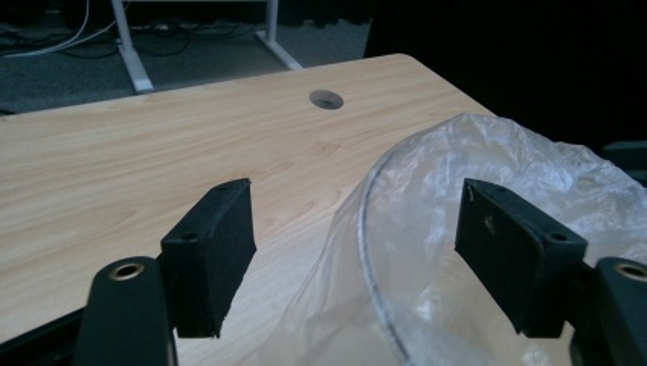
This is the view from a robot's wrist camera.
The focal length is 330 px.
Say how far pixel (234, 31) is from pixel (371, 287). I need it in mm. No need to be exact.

2198 mm

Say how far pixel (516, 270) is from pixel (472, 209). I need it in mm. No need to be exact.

23 mm

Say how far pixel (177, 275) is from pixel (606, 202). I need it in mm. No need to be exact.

197 mm

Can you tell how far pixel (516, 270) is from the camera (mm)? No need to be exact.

76 mm

